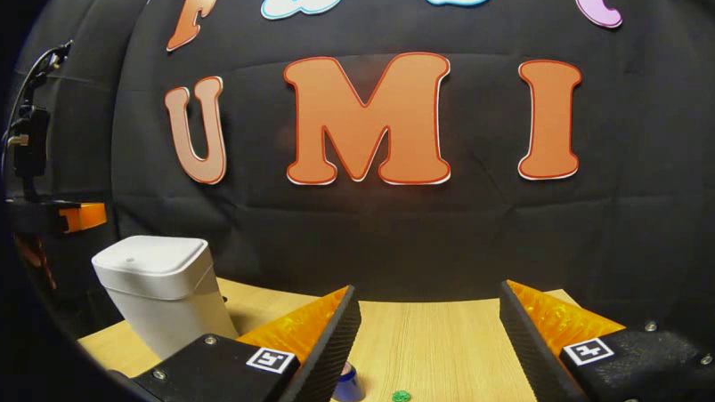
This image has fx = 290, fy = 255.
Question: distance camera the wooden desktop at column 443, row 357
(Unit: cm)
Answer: Roughly 49.1 cm.

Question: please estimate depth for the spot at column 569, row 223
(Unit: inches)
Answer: I'd say 21.3 in.

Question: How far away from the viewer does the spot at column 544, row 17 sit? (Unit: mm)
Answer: I'd estimate 412 mm.

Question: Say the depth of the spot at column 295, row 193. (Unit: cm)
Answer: That's 67.0 cm.

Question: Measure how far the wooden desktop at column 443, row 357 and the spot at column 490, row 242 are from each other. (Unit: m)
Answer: Best guess: 0.320 m.

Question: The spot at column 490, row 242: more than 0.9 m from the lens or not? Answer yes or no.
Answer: No

